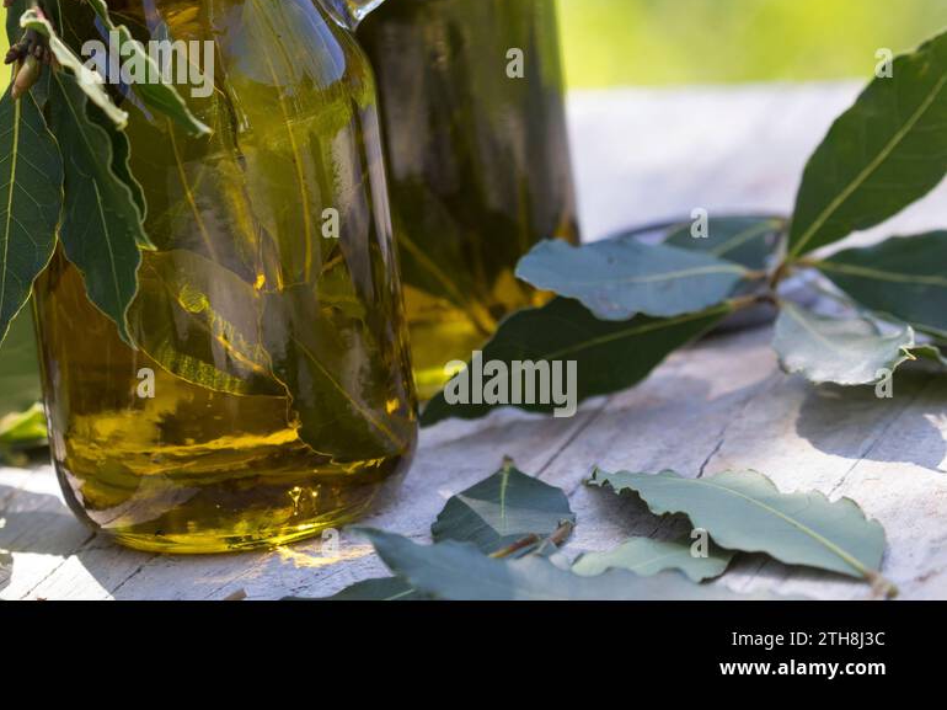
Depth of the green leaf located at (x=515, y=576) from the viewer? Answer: 44.8 centimeters
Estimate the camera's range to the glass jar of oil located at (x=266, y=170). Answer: 47.9 centimeters
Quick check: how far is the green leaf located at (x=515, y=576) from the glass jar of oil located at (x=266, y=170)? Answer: 8.3 centimeters
